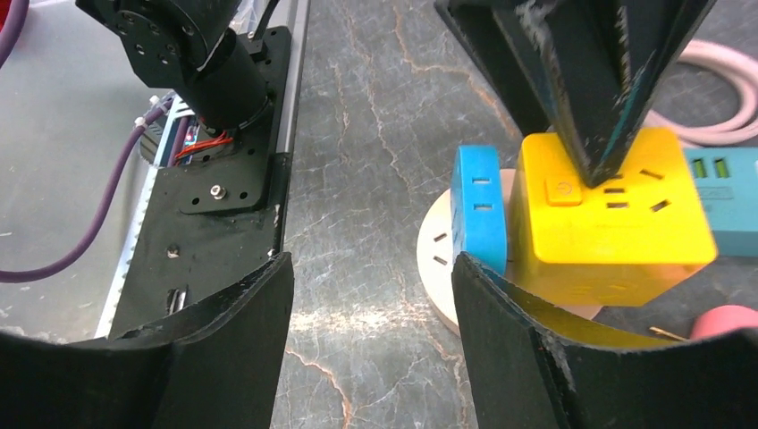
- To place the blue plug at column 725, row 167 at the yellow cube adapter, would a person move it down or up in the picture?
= down
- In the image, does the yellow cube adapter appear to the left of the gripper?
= No
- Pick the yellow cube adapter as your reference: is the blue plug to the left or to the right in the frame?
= right
